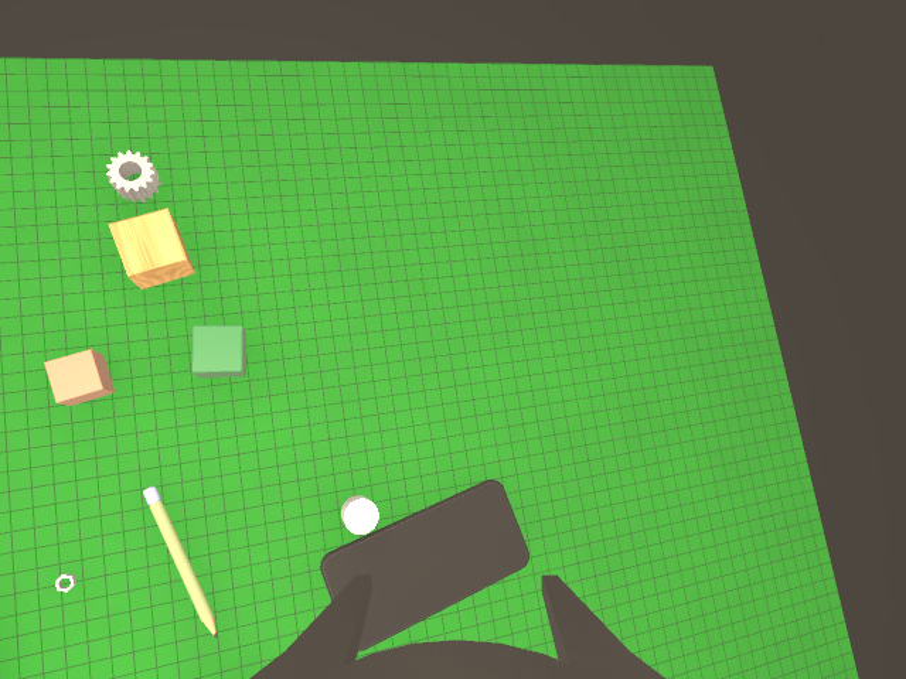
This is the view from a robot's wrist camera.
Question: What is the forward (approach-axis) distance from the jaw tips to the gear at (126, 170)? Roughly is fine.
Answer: In the pointing direction, the distance still to close between the jaws and the gear at (126, 170) is 28 centimeters.

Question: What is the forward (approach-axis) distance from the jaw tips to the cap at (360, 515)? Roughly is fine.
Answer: In the pointing direction, the distance still to close between the jaws and the cap at (360, 515) is 23 centimeters.

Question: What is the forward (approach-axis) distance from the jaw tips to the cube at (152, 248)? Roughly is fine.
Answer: In the pointing direction, the distance still to close between the jaws and the cube at (152, 248) is 24 centimeters.

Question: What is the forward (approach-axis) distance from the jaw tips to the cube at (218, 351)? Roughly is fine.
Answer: In the pointing direction, the distance still to close between the jaws and the cube at (218, 351) is 23 centimeters.

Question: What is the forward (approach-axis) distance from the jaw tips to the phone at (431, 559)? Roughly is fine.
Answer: In the pointing direction, the distance still to close between the jaws and the phone at (431, 559) is 25 centimeters.

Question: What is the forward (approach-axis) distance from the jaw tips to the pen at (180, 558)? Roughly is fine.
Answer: In the pointing direction, the distance still to close between the jaws and the pen at (180, 558) is 21 centimeters.

